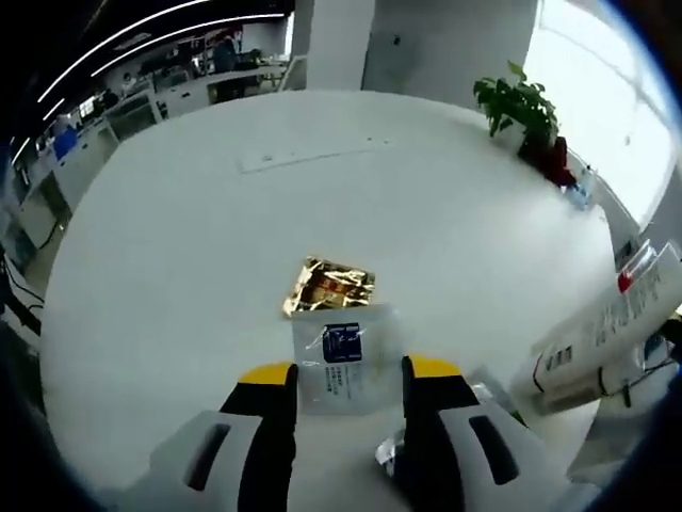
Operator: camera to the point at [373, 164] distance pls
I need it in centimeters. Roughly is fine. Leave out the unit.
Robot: 33
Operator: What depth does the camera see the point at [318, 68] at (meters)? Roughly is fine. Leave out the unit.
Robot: 1.85
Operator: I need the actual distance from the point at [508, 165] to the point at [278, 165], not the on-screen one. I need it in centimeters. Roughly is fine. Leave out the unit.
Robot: 60
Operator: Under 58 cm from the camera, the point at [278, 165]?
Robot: Yes
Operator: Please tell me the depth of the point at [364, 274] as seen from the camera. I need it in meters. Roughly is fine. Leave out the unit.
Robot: 0.20
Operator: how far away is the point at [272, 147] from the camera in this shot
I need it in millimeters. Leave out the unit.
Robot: 344
